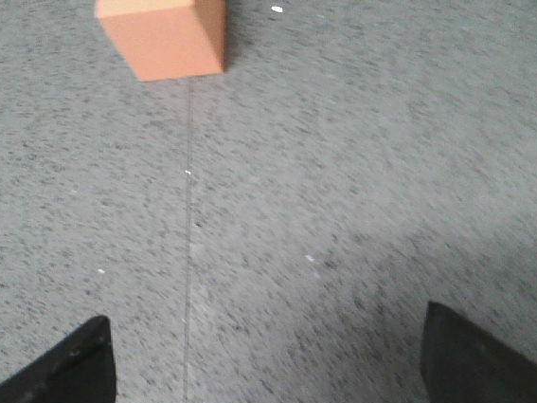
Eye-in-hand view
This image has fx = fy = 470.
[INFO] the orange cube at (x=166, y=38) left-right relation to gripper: Left
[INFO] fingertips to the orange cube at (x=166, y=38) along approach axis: 209mm
